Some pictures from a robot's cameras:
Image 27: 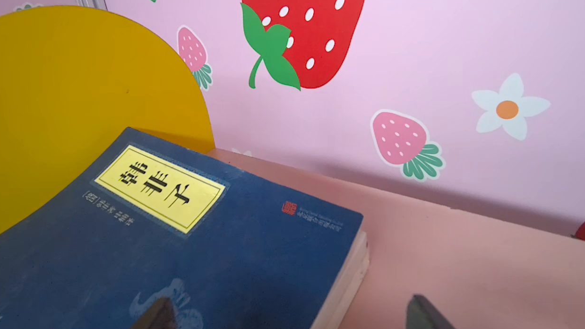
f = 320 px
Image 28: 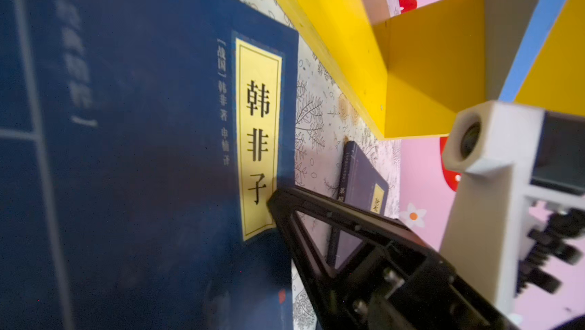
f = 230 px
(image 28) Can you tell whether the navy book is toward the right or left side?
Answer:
left
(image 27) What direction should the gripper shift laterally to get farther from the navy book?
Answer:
right
